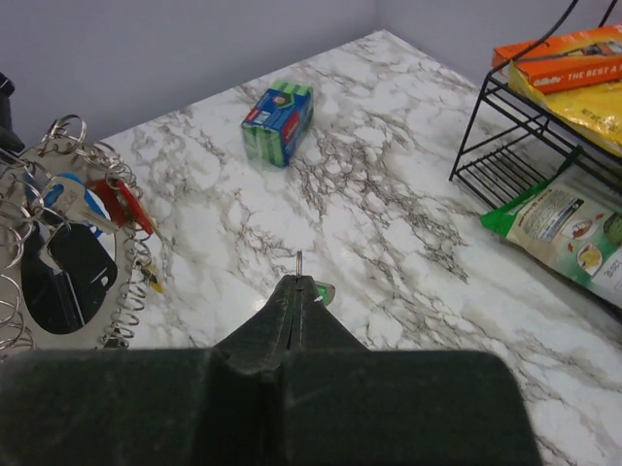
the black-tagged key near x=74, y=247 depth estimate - 8 inches.
